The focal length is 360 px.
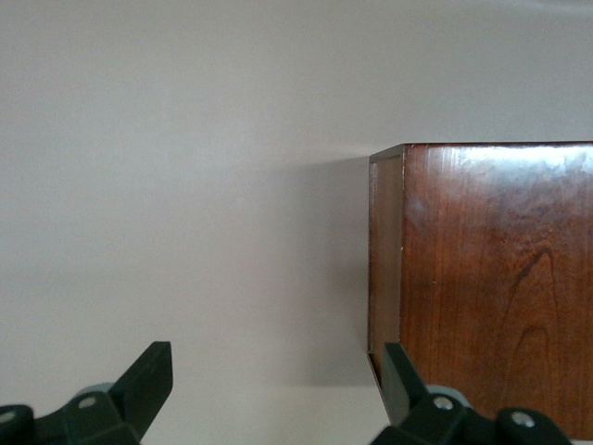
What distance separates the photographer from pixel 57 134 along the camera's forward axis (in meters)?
0.595

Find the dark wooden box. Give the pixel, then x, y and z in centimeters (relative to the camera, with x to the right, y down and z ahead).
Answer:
(491, 279), at (21.3, 5.9, 39.6)

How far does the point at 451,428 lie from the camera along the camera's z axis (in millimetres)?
99

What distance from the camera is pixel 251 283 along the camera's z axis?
621 mm

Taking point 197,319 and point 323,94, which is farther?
point 197,319

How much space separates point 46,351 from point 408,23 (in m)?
0.838

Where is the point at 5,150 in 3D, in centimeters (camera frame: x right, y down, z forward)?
(-49.6, -12.8, 60.0)

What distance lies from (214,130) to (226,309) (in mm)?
305

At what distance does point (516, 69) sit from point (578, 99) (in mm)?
112

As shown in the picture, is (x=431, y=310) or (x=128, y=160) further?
(x=128, y=160)

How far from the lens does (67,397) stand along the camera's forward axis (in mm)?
653

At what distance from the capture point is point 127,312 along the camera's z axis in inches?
24.89

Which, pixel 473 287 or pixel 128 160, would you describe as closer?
pixel 473 287

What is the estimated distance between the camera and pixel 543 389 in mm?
411

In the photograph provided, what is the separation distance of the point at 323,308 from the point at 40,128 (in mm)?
566

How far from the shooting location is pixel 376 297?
54.4 centimetres

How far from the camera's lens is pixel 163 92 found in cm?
58.4

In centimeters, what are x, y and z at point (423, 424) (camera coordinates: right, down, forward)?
(3.3, 5.3, 9.6)
